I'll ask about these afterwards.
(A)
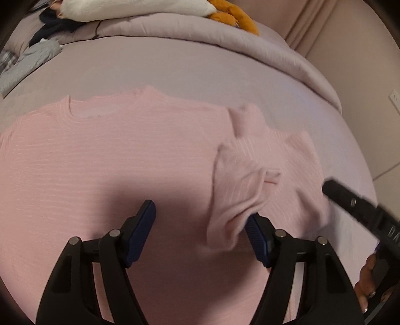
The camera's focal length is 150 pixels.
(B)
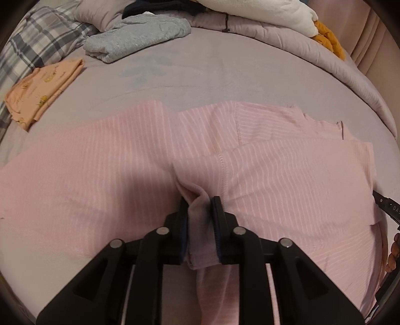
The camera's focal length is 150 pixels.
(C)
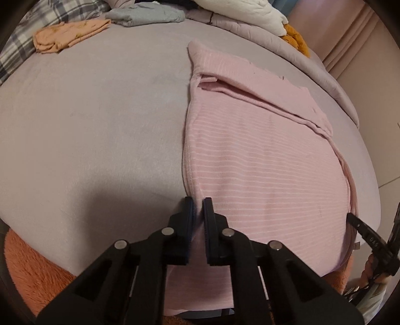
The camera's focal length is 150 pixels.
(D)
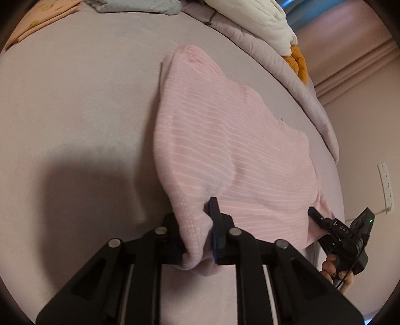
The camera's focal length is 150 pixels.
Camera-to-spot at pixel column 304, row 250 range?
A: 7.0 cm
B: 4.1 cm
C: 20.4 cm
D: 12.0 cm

C

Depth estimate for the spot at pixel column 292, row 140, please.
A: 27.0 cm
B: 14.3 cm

A

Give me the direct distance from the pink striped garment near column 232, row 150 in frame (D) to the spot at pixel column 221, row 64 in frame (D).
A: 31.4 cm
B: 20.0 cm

B

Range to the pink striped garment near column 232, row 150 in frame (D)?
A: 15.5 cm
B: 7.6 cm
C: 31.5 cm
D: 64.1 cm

A

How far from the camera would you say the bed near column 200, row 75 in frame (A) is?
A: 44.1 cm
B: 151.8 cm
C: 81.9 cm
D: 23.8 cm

D

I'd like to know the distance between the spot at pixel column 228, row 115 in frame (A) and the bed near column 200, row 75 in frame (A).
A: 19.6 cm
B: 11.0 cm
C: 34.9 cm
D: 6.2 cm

B

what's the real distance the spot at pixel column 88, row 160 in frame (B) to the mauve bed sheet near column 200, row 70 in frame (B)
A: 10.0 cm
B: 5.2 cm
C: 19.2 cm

C

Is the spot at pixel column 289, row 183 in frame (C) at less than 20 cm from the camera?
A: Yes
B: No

A

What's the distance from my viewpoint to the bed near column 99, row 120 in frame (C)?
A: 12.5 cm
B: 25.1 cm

A

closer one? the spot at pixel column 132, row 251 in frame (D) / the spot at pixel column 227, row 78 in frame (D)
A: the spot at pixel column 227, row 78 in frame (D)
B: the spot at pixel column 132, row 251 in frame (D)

B

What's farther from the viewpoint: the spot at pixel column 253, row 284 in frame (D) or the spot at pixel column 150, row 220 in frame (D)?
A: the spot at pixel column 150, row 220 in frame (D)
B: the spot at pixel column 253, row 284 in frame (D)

A

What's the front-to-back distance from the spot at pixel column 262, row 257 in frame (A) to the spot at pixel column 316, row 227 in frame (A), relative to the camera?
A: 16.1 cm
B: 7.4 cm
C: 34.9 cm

B

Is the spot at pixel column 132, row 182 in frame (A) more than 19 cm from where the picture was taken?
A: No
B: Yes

A

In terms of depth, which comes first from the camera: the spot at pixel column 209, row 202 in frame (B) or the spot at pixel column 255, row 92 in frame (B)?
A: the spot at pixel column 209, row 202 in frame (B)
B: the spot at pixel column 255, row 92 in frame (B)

A

